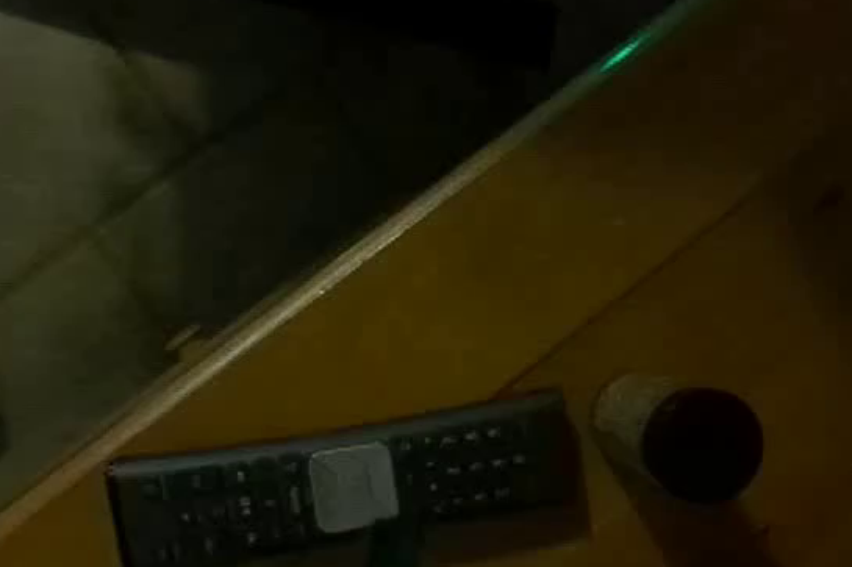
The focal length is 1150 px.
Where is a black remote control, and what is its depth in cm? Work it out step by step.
Pixel: (210, 508)
Edge pixels: (115, 524), (576, 447)
Size in the image = √((576 − 115)² + (524 − 447)²) = 467 px
Physical size ≈ 19.2 cm
Depth = focal length × physical size / size in the image = 1150 × 19.2 / 467 = 47.3 cm
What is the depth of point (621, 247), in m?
0.51
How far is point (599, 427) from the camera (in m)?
0.50
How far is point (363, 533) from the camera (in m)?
0.48
